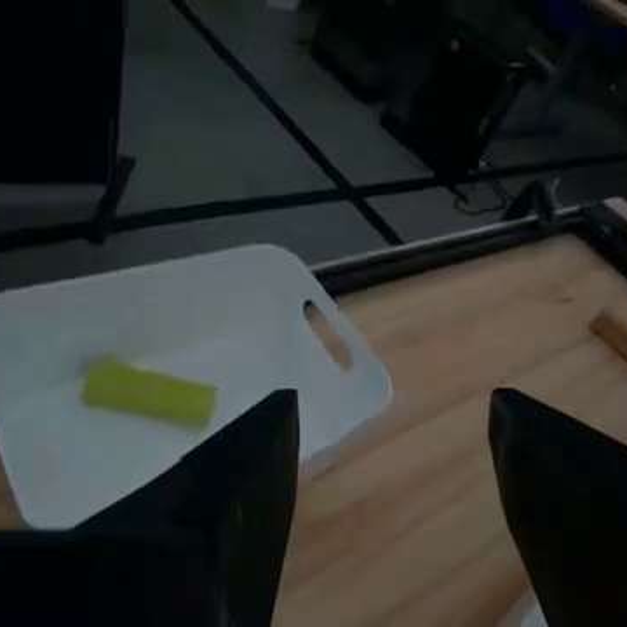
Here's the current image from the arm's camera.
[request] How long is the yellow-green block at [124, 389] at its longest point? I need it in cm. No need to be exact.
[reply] Estimated 8 centimeters.
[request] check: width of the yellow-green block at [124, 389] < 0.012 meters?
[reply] no
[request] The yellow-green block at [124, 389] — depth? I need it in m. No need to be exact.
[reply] 0.35 meters, roughly.
